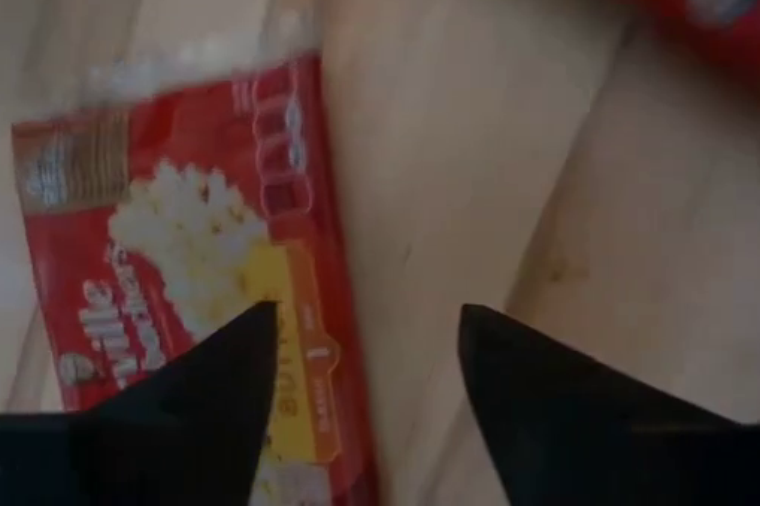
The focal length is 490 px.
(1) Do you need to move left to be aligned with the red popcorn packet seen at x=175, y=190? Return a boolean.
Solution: True
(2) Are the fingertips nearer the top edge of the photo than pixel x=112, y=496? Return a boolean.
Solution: True.
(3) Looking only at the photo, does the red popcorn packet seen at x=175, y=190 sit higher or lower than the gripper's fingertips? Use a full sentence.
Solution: In the photo, the red popcorn packet seen at x=175, y=190 appears higher than the gripper's fingertips.
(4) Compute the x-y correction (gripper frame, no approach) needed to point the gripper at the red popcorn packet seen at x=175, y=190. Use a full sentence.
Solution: In the gripper's frame, pointing the fingers straight at the red popcorn packet seen at x=175, y=190 calls for a shift of 0.057 meters to the left and 0.020 meters up.
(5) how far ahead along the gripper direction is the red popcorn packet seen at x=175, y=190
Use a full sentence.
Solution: The remaining forward travel before the fingers are even with the red popcorn packet seen at x=175, y=190 is 0.047 meters.
